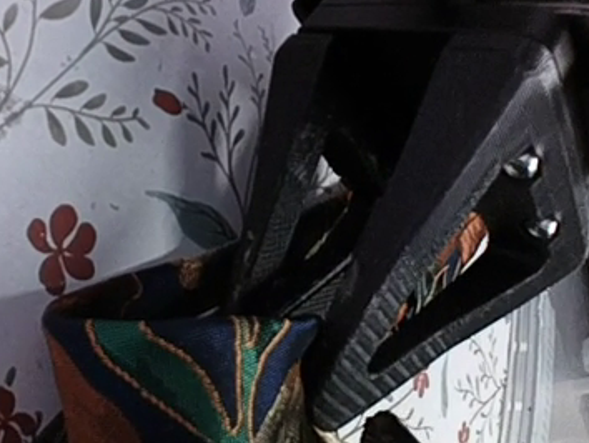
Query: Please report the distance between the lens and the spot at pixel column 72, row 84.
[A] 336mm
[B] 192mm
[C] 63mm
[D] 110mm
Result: D
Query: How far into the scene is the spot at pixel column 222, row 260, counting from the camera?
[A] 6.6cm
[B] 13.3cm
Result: B
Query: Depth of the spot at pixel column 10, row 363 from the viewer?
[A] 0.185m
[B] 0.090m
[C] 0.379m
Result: B
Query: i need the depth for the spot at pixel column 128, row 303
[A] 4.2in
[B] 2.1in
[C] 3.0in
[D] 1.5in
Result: A
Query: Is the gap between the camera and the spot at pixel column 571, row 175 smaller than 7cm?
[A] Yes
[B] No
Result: B
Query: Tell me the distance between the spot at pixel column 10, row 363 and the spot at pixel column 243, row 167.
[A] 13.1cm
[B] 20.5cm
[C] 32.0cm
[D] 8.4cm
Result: D
